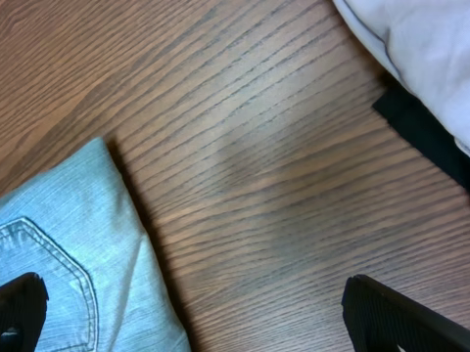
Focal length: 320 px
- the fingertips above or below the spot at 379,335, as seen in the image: Above.
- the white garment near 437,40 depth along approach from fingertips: 9.8 cm.
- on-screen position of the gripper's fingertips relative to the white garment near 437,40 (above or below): Below.
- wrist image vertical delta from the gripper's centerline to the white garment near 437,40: 6.7 cm up.
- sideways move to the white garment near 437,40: 12.0 cm to the right.
